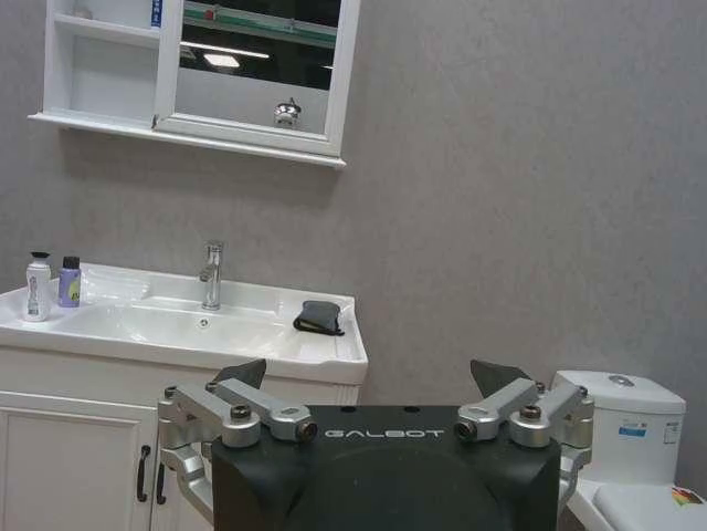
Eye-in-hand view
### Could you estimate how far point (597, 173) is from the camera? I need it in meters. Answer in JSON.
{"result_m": 1.27}

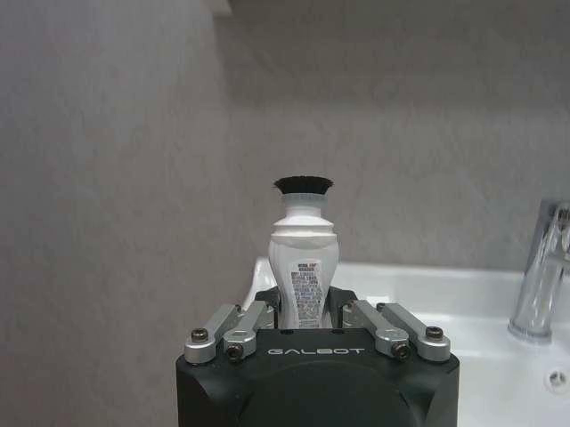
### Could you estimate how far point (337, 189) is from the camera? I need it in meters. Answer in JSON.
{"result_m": 0.54}

